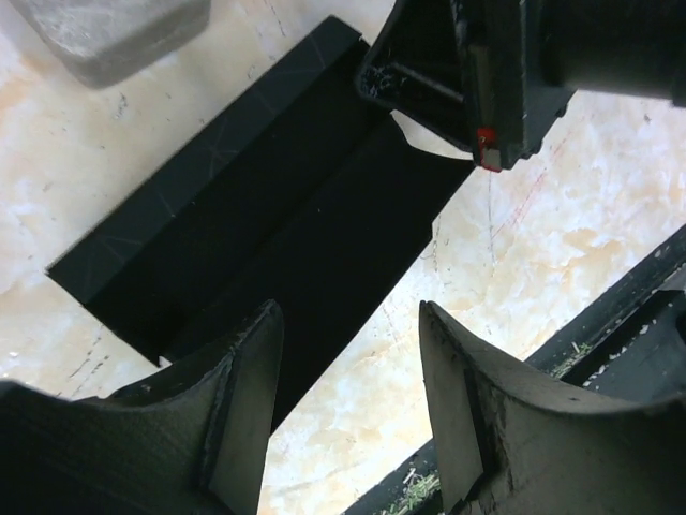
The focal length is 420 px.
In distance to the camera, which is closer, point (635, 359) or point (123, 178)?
point (123, 178)

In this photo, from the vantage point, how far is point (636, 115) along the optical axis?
0.960 ft

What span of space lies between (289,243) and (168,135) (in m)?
0.074

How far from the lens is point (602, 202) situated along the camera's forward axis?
0.929 ft

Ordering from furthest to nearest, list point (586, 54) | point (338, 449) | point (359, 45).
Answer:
1. point (338, 449)
2. point (359, 45)
3. point (586, 54)

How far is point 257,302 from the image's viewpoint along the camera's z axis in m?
0.195

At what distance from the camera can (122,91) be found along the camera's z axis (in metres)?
0.185

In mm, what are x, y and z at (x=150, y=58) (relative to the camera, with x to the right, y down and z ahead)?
(-87, -88, 183)

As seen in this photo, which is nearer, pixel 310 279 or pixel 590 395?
pixel 590 395

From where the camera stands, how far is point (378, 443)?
0.230 meters

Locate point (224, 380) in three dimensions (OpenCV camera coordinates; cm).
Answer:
(-2.5, 2.5, 8.4)

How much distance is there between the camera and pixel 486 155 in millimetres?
147

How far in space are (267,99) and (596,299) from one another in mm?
266

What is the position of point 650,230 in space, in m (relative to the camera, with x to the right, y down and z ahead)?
(0.218, -0.020, 0.299)

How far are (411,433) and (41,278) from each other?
198 mm

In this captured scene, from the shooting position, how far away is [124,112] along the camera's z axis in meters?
0.185

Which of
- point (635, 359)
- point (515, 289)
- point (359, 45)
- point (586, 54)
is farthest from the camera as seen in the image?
point (635, 359)

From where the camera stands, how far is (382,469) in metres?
0.230

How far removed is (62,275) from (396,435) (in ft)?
0.590

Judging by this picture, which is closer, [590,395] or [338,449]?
[590,395]

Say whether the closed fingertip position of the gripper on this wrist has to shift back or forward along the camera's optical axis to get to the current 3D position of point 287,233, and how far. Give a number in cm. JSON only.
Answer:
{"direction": "forward", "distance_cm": 5.2}

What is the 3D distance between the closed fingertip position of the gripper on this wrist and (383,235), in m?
0.075

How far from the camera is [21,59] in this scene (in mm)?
172

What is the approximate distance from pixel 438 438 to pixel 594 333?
0.804 feet

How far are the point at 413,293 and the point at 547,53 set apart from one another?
0.143 meters

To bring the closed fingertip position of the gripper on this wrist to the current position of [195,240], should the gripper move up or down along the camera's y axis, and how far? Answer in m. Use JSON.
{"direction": "up", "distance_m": 0.027}

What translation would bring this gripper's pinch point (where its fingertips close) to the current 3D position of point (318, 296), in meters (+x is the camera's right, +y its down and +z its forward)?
(-0.015, 0.000, 0.056)
